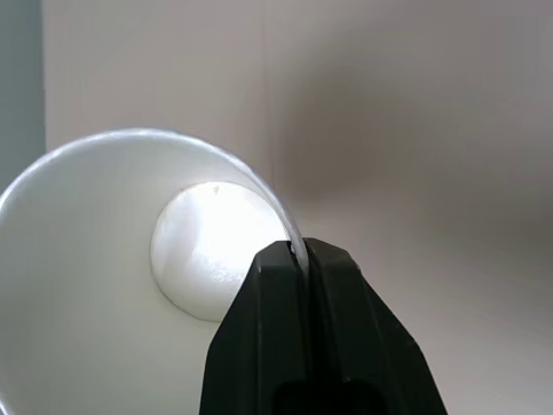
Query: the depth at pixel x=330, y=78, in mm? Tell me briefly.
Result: Looking through the camera, pixel x=330, y=78 is about 258 millimeters away.
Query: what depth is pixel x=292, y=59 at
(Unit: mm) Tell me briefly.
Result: In this image, the depth of pixel x=292, y=59 is roughly 276 millimeters.
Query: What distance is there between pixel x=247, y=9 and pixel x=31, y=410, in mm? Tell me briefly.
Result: In the real scene, pixel x=247, y=9 and pixel x=31, y=410 are separated by 278 millimeters, point to point.
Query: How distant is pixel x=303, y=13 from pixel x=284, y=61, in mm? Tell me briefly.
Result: The 3D distance between pixel x=284, y=61 and pixel x=303, y=13 comes to 29 millimeters.
